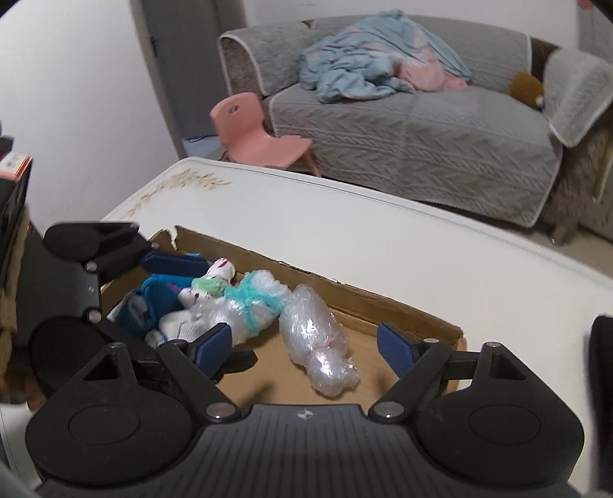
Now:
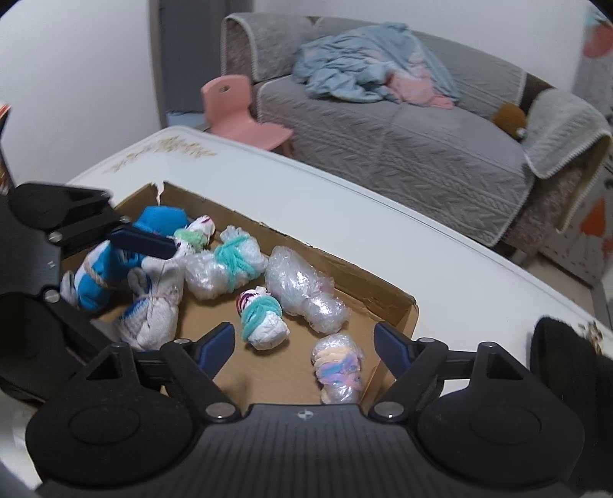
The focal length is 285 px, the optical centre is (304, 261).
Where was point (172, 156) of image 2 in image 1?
[186, 191]
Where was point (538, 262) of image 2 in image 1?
[579, 234]
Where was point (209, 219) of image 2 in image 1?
[227, 261]
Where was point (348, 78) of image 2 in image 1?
[357, 76]
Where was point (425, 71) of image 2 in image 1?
[432, 54]
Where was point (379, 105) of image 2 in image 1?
[393, 98]
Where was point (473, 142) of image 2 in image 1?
[495, 120]
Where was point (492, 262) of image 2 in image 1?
[539, 259]
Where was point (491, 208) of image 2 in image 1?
[525, 187]
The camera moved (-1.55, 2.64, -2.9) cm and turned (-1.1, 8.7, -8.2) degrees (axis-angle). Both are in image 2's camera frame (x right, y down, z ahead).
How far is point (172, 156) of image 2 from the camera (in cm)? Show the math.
In image 1: (186, 191)
Lens distortion: too large to triangulate
Depth: about 45.2 cm
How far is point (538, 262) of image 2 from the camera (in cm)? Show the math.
In image 1: (579, 234)
Lens distortion: too large to triangulate
Depth: about 99.4 cm
